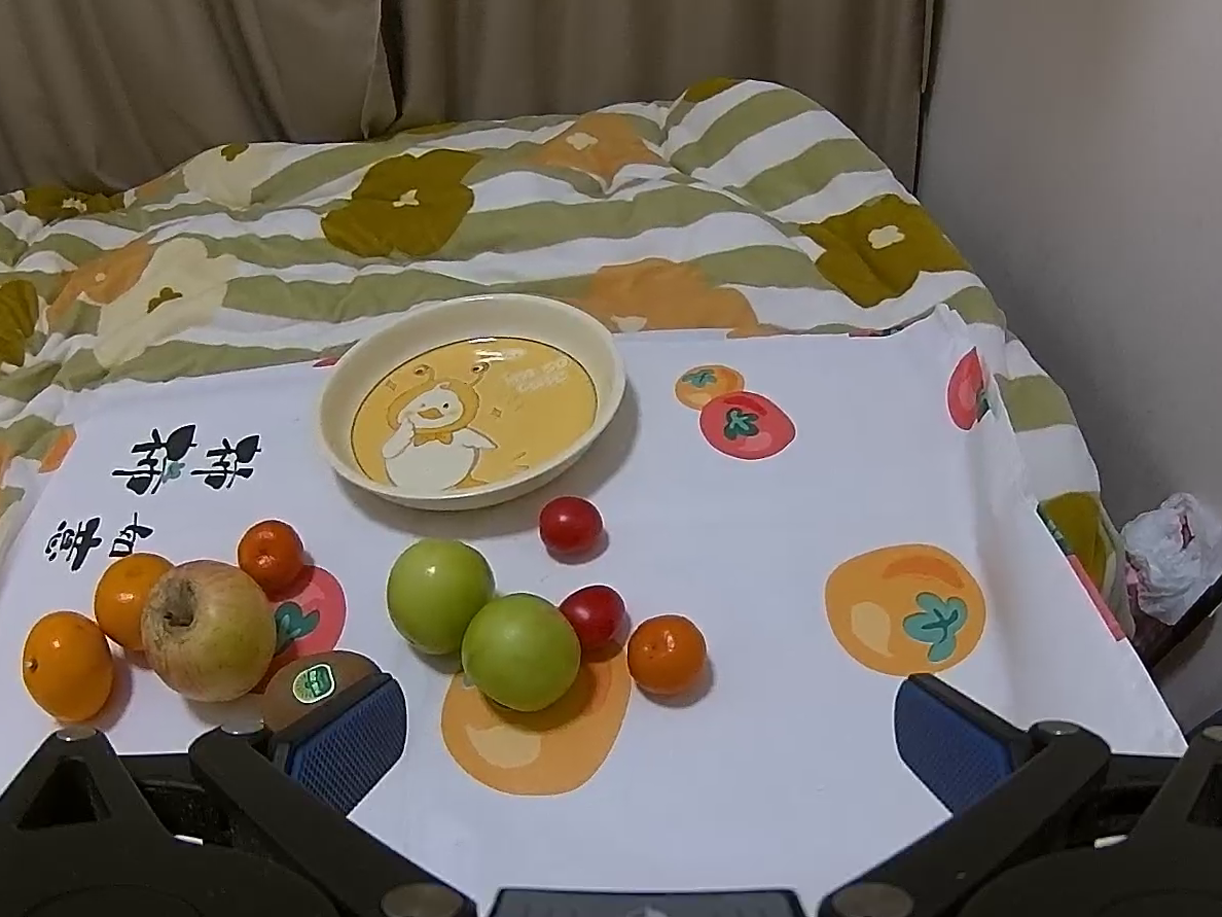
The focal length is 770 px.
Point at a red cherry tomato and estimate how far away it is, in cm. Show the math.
Location: (572, 523)
Endpoints: (539, 530), (602, 520)
Span in the image = sqrt((602 - 539)**2 + (530 - 520)**2) = 64 px
True span ~ 3.4 cm
Distance from the camera = focal length * true span / span in the image = 770 * 3.4 / 64 = 40.9 cm
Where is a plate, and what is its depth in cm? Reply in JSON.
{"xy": [469, 402], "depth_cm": 49.2}
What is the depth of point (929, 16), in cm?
116.5
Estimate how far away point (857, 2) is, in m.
1.21
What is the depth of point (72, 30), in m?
1.02
